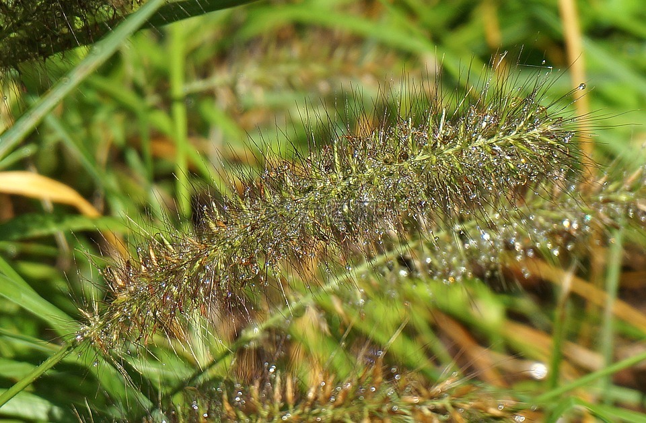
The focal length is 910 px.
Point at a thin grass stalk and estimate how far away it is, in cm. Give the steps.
Pixel: (180, 118)
Opposite edges: (175, 25), (184, 220)
Span in pixels = √((184 − 175)² + (220 − 25)²) = 195 px
Real span ≈ 5.5 cm
Depth = focal length × real span ÷ span in pixels = 910 × 5.5 ÷ 195 = 25.7 cm
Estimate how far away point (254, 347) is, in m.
0.21
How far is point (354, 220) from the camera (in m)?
0.18
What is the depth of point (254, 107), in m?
0.29
